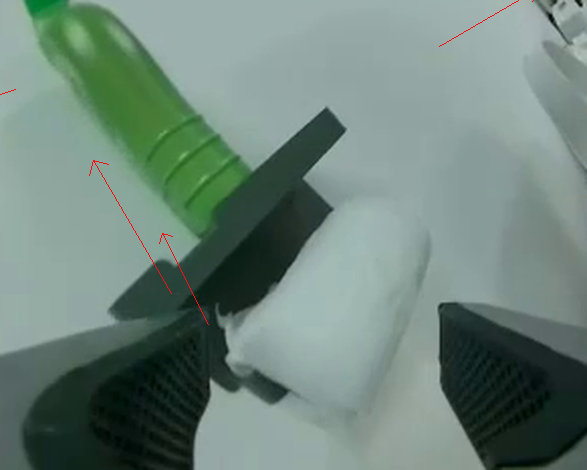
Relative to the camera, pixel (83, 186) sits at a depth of 193 mm.
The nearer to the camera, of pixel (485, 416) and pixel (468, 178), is pixel (485, 416).
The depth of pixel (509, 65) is 485 mm.
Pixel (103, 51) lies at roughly 125 mm from the camera.
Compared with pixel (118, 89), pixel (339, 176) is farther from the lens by 159 mm.
